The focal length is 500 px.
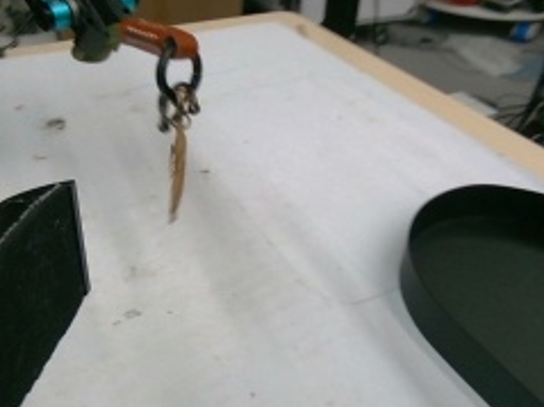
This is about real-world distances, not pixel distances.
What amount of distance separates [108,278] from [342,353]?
146mm

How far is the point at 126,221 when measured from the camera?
0.344m

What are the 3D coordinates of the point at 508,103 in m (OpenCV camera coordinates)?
(0.988, -0.420, 2.059)

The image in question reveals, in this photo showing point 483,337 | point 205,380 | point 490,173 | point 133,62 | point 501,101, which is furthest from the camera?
point 501,101

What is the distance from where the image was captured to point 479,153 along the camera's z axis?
441 mm

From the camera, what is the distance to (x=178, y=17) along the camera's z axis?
2.014 meters

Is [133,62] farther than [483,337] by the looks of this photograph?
Yes

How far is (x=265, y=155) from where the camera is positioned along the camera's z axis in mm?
420

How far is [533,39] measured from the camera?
8.848ft

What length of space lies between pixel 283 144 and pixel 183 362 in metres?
0.227

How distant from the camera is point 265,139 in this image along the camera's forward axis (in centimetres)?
44.0

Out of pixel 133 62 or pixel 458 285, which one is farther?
pixel 133 62

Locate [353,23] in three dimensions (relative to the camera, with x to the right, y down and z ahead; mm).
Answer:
(251, -554, 1499)

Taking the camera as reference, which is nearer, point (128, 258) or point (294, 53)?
point (128, 258)

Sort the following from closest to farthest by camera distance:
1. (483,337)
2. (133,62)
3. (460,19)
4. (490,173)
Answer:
(483,337) < (490,173) < (133,62) < (460,19)

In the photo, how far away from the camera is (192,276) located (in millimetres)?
308

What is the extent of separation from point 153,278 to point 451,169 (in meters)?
0.262

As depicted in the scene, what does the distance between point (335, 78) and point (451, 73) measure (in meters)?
1.930

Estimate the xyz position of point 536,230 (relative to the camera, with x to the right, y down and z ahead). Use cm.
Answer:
(18.7, 1.9, 35.3)

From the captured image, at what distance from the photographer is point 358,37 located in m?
2.545

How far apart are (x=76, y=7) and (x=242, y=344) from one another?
0.197 m

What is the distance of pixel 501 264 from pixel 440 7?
270.4 cm

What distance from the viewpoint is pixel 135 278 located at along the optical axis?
0.997 feet
